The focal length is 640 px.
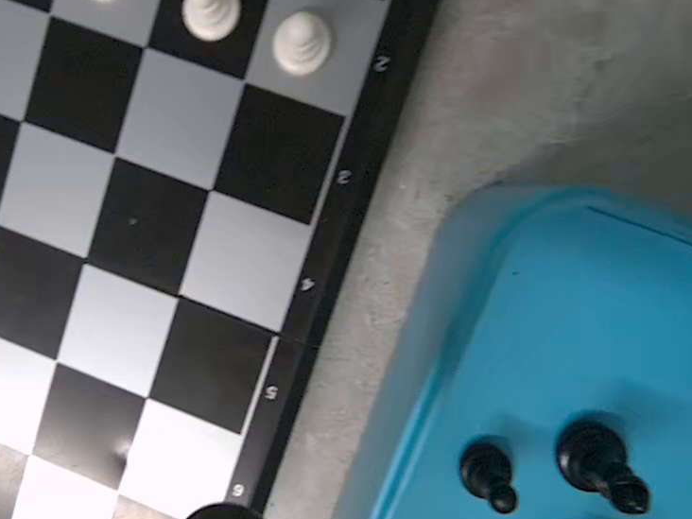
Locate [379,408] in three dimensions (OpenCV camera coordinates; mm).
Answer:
(9, 43, 202)

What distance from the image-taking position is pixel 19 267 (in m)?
0.187

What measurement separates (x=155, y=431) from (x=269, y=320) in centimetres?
5.0

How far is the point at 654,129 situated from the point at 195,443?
0.536ft

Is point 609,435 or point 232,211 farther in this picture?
point 609,435

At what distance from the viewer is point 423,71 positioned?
0.207 meters

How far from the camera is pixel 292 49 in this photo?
0.588ft

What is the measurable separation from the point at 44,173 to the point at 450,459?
6.05 inches

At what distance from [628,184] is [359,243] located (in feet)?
0.261

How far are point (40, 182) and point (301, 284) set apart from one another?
8.6 centimetres

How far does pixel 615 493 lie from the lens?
189mm

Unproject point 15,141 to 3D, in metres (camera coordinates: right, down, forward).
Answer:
(-0.103, -0.035, 0.184)

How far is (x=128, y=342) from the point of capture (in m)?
0.192

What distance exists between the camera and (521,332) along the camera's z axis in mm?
212

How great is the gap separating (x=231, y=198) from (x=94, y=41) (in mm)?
61

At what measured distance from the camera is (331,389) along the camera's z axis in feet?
0.701

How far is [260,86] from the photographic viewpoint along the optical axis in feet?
0.616

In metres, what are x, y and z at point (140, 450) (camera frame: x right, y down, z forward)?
(-0.066, 0.057, 0.195)

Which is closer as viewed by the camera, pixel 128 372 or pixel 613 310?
pixel 128 372

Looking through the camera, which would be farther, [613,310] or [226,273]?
[613,310]

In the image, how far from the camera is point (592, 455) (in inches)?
8.08
